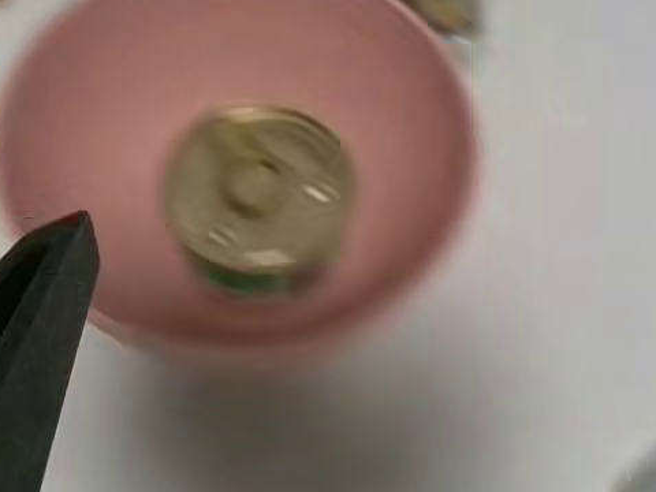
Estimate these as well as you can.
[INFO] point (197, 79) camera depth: 336 mm.
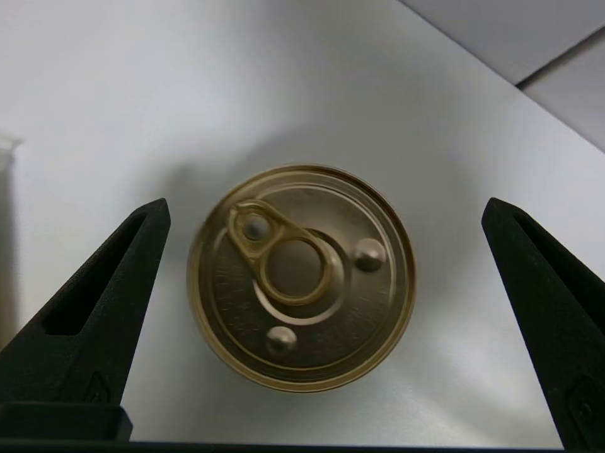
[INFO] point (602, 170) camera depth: 168 mm.
